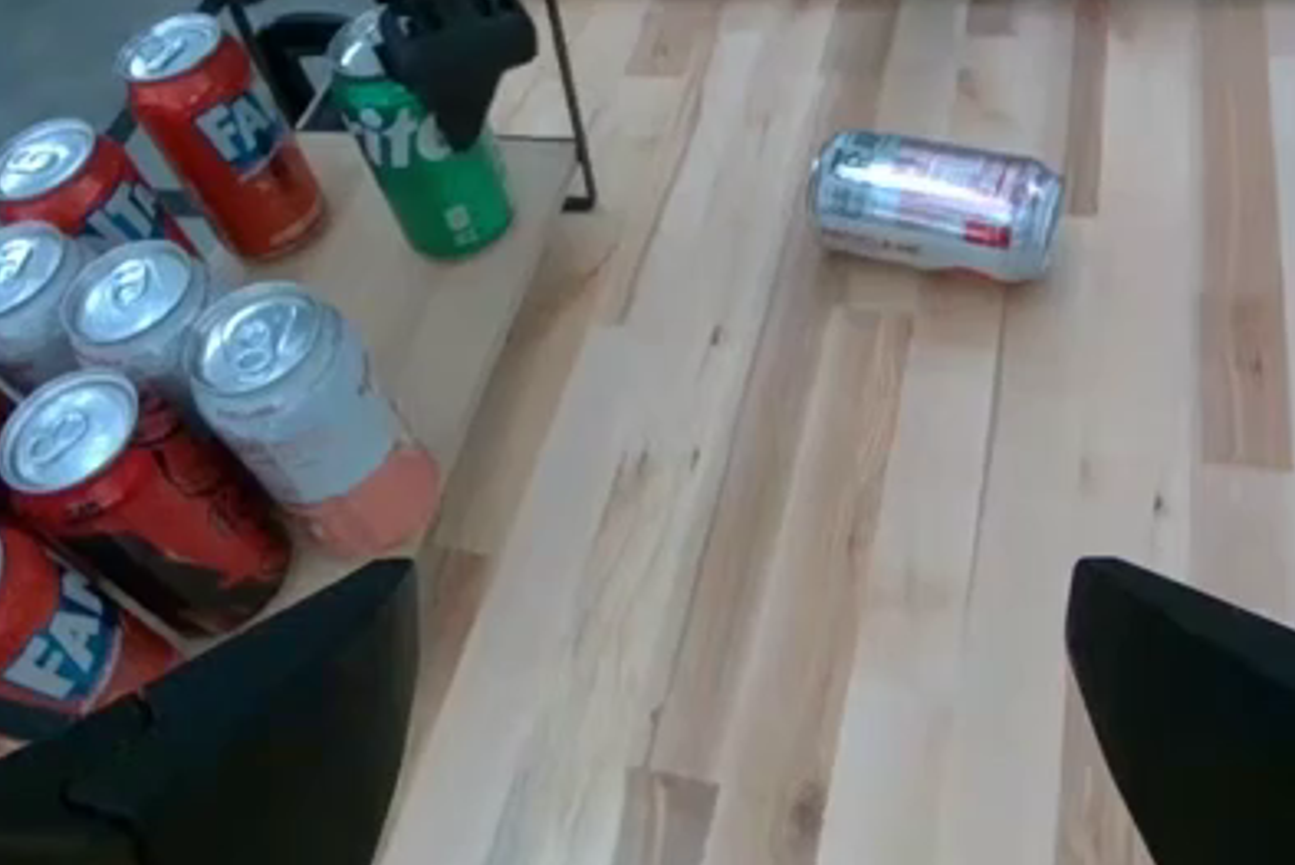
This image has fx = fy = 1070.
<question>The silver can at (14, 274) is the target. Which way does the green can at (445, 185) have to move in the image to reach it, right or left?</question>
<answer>left</answer>
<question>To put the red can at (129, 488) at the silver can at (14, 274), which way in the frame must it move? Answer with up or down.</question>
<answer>up</answer>
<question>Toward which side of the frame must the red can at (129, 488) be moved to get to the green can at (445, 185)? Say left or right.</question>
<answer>right</answer>
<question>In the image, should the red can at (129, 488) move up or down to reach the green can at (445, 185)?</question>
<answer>up</answer>
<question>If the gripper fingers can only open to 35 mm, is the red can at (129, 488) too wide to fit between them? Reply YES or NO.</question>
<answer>YES</answer>
